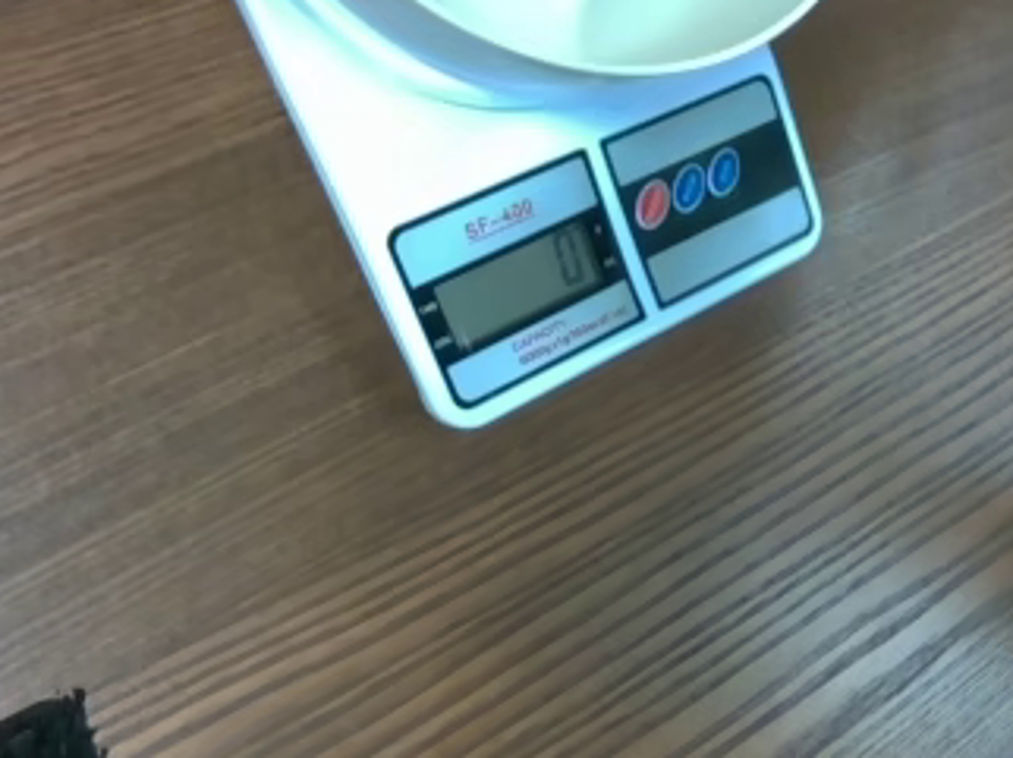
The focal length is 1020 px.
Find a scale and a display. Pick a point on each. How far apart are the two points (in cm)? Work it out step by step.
Scale: pixel (564, 215), depth ≈ 30.3 cm
Display: pixel (542, 272), depth ≈ 30.2 cm
Offset across the image ≈ 1.8 cm
Depth offset = 30.3 - 30.2 = 0.1 cm
Distance = sqrt(offset across the image^2 + depth offset^2) = sqrt(1.8^2 + 0.1^2) = 1.8 cm
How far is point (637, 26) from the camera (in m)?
0.284
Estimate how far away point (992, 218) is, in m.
0.400
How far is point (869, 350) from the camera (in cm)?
37.4
